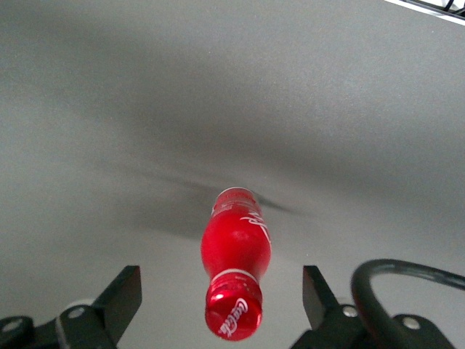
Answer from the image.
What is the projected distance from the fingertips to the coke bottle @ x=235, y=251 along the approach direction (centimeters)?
1
